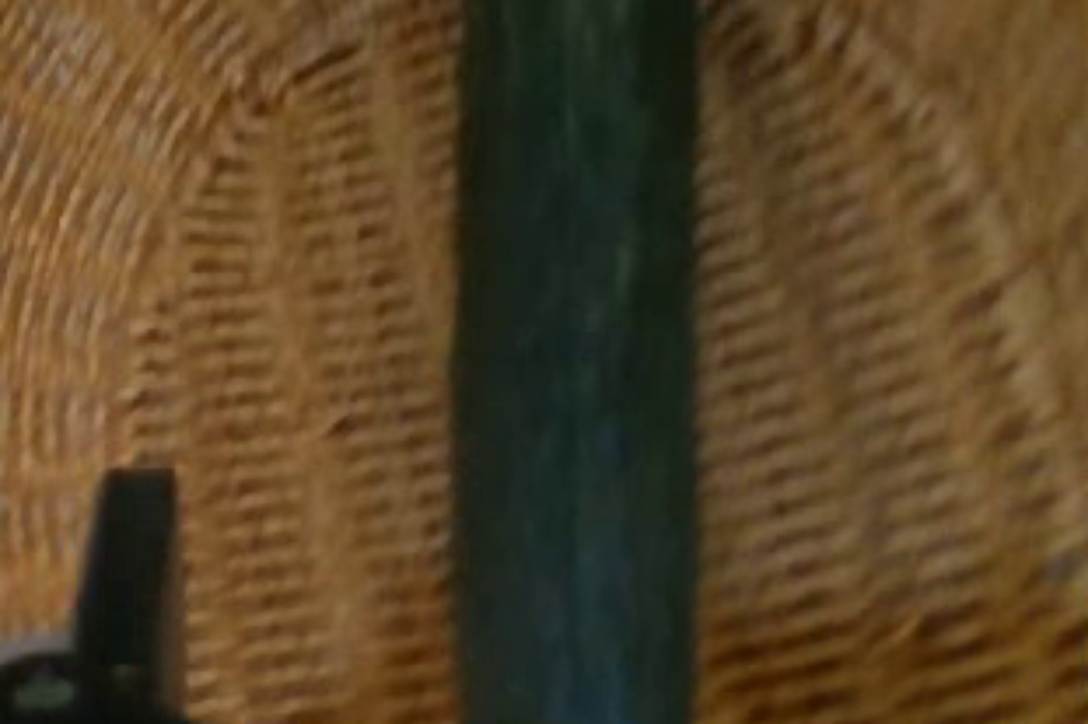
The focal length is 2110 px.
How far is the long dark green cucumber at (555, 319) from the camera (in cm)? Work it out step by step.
Real size ≈ 3.6 cm
Edge pixels: (460, 318), (694, 321)
Size in pixels = √((694 - 460)² + (321 - 318)²) = 234 px
Distance from the camera = focal length × real size / size in pixels = 2110 × 3.6 / 234 = 32.5 cm
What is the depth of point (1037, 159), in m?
0.327
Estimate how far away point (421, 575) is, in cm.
37.5
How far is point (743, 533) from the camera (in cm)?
34.8
